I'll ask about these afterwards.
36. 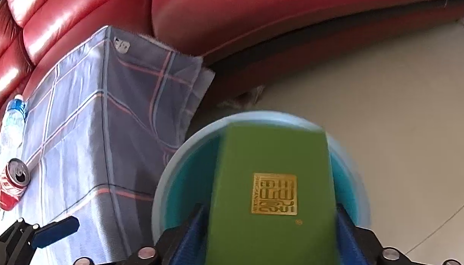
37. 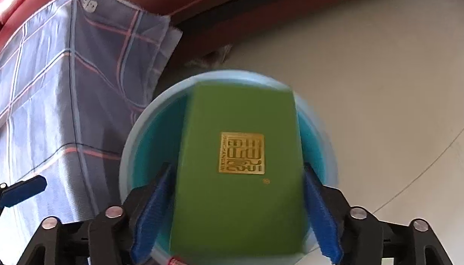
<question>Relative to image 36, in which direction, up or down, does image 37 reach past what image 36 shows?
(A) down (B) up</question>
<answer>(A) down</answer>
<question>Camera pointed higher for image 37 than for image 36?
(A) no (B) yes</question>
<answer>(A) no</answer>
